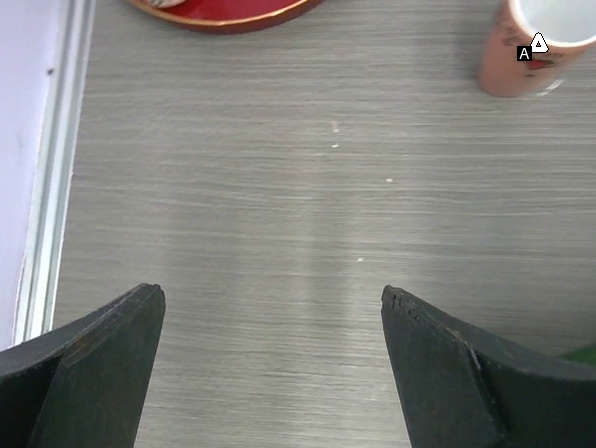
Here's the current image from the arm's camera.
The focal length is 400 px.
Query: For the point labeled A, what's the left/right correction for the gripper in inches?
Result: 6.8 right
